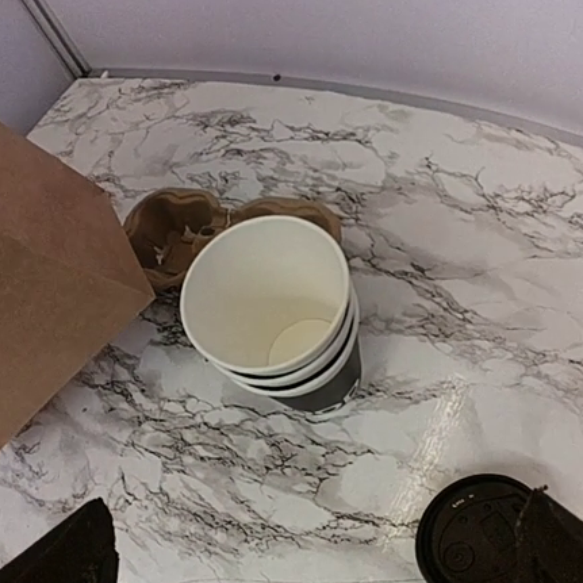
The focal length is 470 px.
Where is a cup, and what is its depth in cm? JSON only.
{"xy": [267, 303], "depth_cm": 29.9}
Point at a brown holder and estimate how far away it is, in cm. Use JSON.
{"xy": [175, 222], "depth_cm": 44.1}
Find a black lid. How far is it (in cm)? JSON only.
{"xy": [465, 533], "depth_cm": 24.7}
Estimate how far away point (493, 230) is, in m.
0.378
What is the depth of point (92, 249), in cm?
26.8
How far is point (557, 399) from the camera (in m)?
0.302
